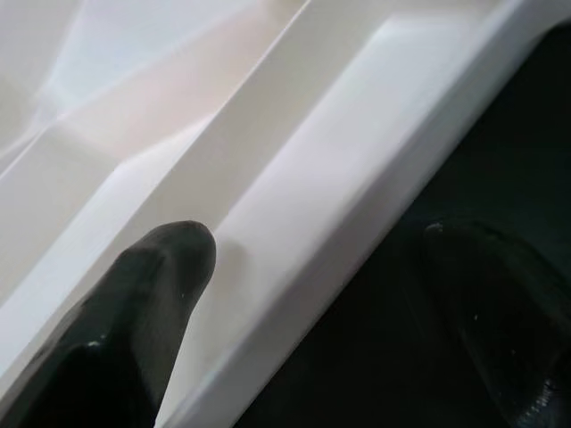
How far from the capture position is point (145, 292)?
6.3 cm

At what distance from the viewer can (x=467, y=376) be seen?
7.7 cm

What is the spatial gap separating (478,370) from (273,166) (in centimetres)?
8.9

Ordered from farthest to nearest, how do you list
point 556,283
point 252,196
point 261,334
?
point 252,196
point 261,334
point 556,283

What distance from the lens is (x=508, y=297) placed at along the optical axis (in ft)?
0.22

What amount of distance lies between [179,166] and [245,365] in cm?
7.7

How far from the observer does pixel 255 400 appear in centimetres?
8.8

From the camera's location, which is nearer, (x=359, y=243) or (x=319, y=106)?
(x=359, y=243)

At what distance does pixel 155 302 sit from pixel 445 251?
0.06 metres

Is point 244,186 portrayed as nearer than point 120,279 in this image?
No

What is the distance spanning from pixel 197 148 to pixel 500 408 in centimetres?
11.5

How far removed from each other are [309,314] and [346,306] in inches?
0.45

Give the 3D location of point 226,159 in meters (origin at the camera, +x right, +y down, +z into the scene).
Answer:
(-0.023, -0.020, 0.133)

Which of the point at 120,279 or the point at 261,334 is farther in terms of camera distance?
the point at 261,334

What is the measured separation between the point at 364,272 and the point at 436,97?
48mm

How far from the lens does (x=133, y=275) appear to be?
0.214ft

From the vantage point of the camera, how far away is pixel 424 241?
0.297 feet

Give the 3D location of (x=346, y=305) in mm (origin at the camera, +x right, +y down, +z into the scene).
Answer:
(15, 24, 96)

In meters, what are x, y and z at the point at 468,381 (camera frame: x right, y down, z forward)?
(0.038, 0.036, 0.077)

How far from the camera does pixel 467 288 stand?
77 mm

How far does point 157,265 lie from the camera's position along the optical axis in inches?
2.71

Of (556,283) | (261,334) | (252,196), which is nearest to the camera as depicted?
(556,283)

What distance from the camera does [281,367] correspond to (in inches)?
3.57
